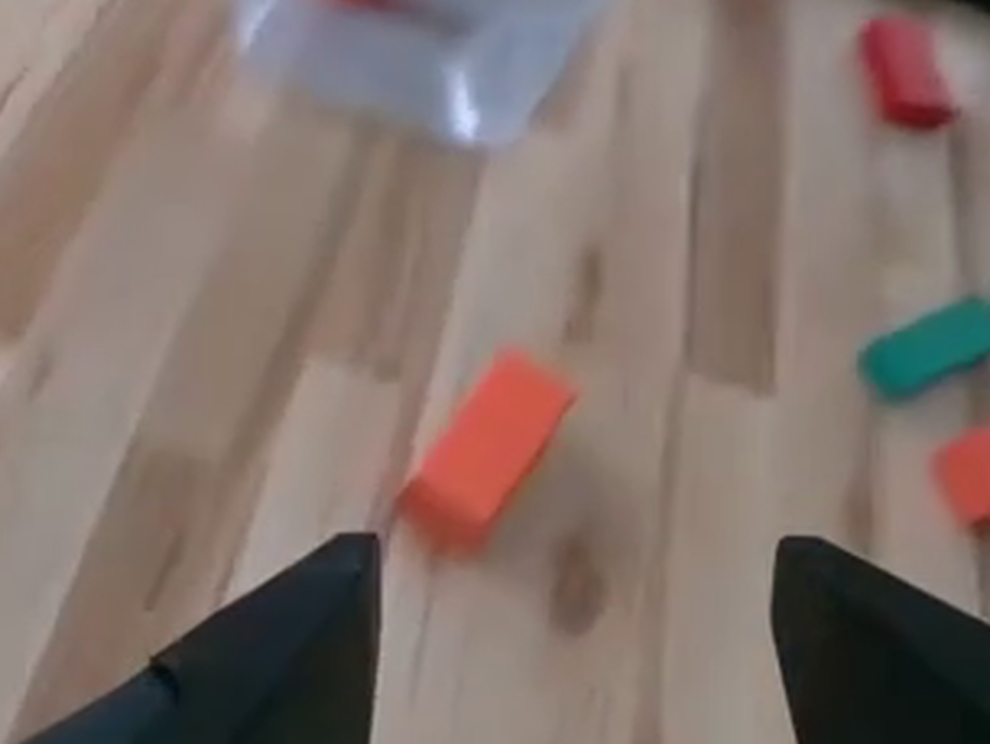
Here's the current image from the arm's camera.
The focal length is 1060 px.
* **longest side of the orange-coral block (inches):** 2.7
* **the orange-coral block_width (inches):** 1.2
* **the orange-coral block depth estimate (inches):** 13.1
